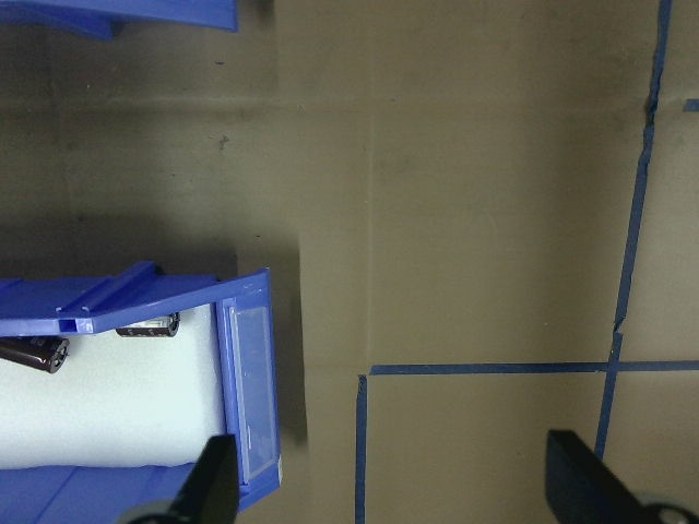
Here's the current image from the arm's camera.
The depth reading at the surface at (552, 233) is 44 centimeters.
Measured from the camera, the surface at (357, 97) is 40 centimeters away.
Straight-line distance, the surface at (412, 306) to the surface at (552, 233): 14 centimeters.
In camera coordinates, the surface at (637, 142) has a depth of 42 centimeters.
